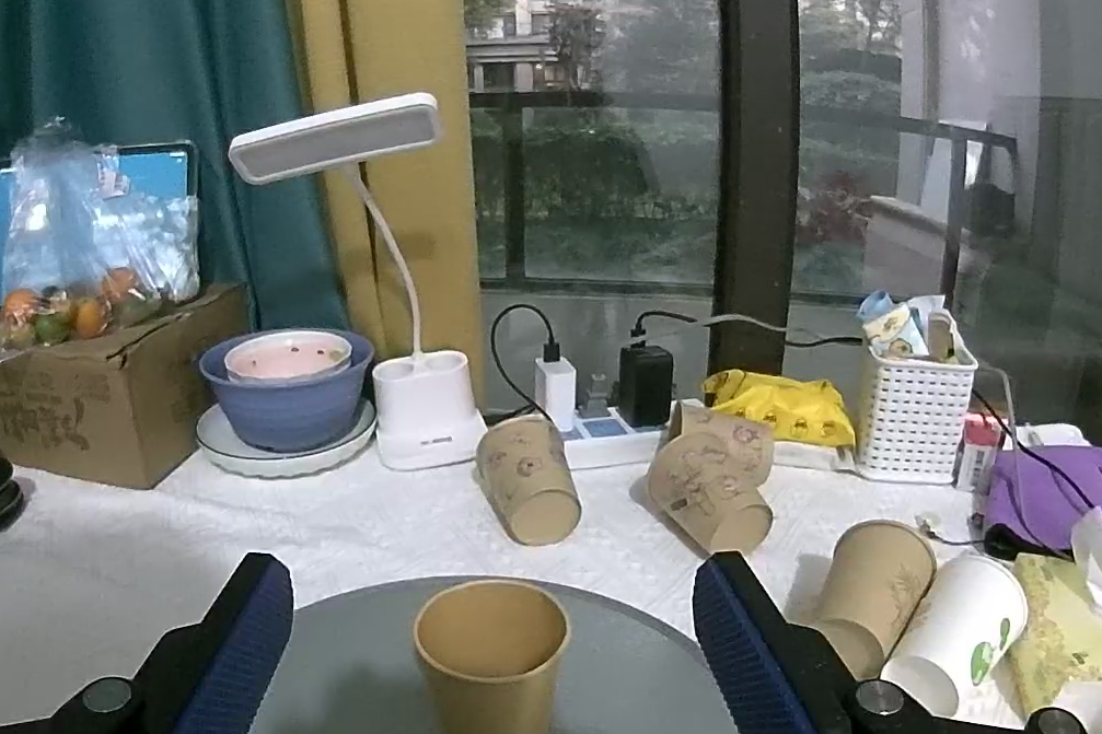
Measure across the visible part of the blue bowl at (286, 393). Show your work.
Physical span ≈ 13.6 cm
Opposite edges: (213, 394), (361, 391)
Apparent span = √((361 − 213)² + (394 − 391)²) = 148 px
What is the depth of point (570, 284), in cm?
75.8
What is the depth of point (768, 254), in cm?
64.3
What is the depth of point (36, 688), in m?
0.318
